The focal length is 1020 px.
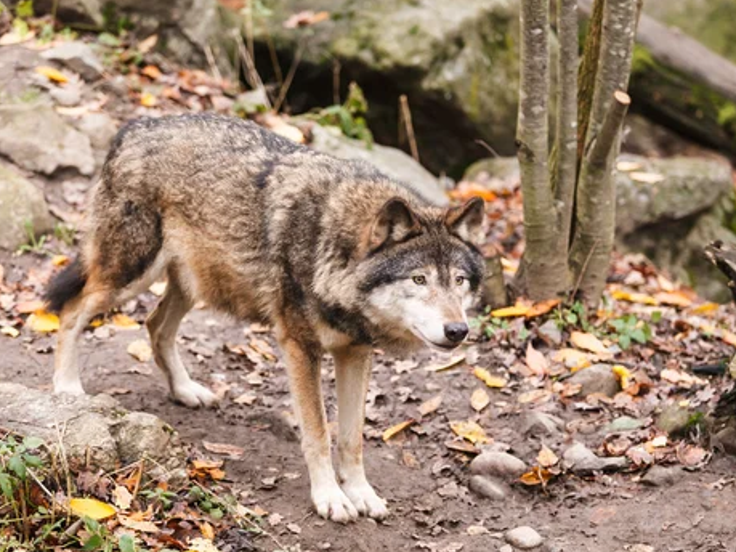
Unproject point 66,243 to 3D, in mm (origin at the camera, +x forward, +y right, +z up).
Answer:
(8374, -2478, 270)

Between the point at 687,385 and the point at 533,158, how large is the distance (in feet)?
6.32

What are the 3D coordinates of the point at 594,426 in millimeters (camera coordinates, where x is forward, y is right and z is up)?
(6612, 1479, -981)

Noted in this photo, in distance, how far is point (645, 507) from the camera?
5708mm

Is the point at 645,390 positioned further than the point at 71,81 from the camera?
No

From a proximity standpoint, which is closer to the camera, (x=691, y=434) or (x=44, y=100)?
(x=691, y=434)

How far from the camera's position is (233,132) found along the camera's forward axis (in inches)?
249

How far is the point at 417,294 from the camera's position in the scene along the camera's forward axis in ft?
17.1

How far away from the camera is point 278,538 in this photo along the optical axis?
5.22 meters

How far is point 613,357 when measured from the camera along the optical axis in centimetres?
736

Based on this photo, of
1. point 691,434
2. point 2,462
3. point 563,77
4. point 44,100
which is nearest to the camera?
point 2,462

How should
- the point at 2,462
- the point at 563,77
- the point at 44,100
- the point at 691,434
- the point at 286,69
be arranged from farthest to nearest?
the point at 286,69
the point at 44,100
the point at 563,77
the point at 691,434
the point at 2,462

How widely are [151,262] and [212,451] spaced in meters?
1.20

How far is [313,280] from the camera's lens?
5.55 meters

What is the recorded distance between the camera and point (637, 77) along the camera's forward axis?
10854mm

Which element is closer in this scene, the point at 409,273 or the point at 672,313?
the point at 409,273

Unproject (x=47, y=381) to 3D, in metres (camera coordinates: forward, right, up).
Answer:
(6.56, -2.07, -0.68)

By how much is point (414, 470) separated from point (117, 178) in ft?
8.46

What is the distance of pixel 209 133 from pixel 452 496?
2653 mm

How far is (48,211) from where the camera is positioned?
335 inches

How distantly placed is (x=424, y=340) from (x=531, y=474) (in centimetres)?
140

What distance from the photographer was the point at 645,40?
1092 centimetres

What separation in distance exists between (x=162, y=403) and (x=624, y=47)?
3930 millimetres
